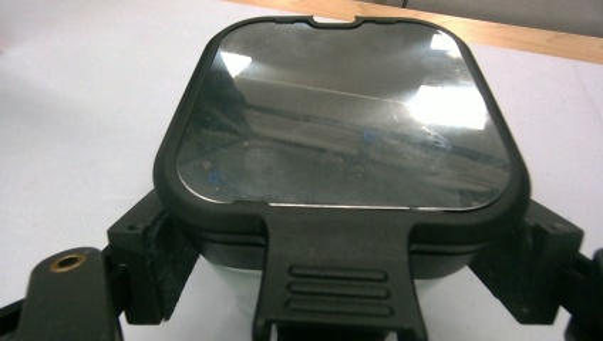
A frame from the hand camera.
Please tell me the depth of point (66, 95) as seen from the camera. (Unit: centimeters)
Close to 21.5 centimeters.
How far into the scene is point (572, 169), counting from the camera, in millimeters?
Its depth is about 161 millimeters.
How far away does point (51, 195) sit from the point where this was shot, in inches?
That's 6.5 inches.
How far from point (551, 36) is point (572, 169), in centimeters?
approx 17.6 centimeters
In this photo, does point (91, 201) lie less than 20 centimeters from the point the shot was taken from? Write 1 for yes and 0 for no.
1
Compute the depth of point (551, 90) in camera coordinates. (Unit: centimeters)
The depth is 19.8 centimeters.
